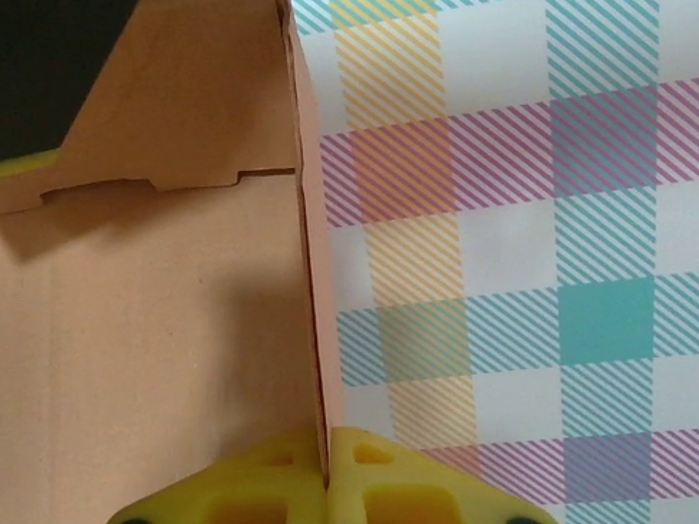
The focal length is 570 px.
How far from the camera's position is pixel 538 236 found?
53.7 centimetres

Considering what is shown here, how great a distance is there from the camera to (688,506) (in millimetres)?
641

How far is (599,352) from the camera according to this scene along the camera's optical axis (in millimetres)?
578

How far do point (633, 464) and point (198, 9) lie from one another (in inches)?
26.70

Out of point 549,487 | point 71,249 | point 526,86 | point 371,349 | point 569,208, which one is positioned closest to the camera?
point 71,249

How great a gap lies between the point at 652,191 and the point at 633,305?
0.112 metres

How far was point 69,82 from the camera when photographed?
70 mm

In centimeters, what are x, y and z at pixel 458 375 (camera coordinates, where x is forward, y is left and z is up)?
(59.2, -11.1, -11.6)

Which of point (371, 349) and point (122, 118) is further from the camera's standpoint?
point (371, 349)

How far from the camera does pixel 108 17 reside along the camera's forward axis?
0.064m

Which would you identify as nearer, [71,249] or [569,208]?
[71,249]

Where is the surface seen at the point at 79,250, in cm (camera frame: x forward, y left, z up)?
(14.7, 7.2, 0.3)

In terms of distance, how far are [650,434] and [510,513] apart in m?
0.637

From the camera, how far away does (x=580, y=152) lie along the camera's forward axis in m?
0.509

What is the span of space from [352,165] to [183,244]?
0.383 meters

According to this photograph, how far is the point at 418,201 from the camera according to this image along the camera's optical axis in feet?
1.732

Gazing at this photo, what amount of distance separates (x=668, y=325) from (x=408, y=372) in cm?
25.6

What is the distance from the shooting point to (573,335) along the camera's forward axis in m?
0.572

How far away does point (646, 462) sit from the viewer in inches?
24.53

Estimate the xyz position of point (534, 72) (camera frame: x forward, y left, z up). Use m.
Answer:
(0.485, -0.158, 0.162)

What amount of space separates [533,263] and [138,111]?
1.590ft

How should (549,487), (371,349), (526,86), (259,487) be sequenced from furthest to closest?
1. (549,487)
2. (371,349)
3. (526,86)
4. (259,487)

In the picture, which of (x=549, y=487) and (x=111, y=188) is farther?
(x=549, y=487)
